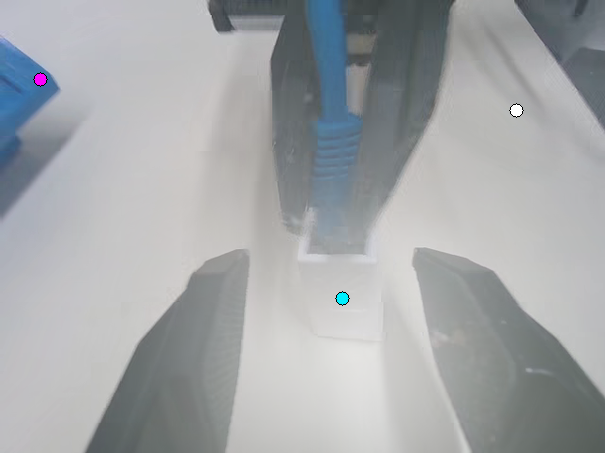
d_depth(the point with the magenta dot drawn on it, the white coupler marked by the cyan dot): 0.050 m.
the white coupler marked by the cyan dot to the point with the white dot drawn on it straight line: 0.154 m.
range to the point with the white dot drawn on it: 0.187 m.
